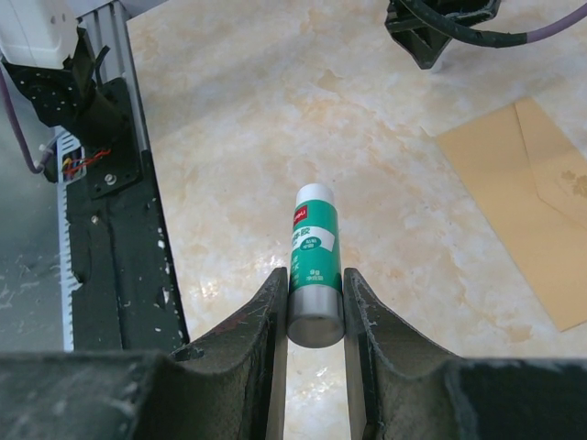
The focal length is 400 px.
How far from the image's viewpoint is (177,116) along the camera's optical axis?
54.2 centimetres

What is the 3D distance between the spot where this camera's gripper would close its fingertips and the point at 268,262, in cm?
26.2

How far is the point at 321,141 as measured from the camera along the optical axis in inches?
17.82

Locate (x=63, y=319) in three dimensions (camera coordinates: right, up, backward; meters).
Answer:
(-0.246, -0.107, -0.447)

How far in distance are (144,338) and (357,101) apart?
0.346 meters

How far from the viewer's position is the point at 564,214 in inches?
13.20

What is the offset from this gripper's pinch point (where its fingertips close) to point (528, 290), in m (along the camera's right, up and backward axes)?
(0.191, -0.038, -0.171)

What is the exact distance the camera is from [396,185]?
1.312 ft

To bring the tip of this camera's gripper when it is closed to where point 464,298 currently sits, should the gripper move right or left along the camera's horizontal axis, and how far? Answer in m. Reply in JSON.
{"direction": "right", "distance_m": 0.140}

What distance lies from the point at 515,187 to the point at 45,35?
470mm

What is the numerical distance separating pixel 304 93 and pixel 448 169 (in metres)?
0.206

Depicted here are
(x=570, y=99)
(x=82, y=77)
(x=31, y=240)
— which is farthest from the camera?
(x=31, y=240)

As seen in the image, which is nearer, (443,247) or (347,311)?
(347,311)

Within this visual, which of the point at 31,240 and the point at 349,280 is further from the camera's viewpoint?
the point at 31,240

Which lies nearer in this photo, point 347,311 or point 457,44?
point 347,311

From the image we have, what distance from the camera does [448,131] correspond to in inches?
16.07

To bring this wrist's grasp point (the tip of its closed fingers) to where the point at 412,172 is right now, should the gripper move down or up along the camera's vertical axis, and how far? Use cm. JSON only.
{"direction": "up", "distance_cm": 7.0}

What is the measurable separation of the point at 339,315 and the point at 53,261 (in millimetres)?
465

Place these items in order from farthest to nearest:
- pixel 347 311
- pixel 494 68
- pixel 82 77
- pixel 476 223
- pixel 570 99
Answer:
1. pixel 82 77
2. pixel 494 68
3. pixel 570 99
4. pixel 476 223
5. pixel 347 311

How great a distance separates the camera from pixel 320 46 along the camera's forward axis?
0.521m

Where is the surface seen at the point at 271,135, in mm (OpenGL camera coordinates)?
(-26, 101, -480)

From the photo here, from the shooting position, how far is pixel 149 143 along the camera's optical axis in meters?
0.538

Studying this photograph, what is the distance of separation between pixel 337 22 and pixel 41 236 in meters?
0.467

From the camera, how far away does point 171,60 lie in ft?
1.968

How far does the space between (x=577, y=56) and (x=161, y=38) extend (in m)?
0.567

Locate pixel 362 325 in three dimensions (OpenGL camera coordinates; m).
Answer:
(0.016, -0.025, -0.092)

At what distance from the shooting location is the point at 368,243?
38.3cm
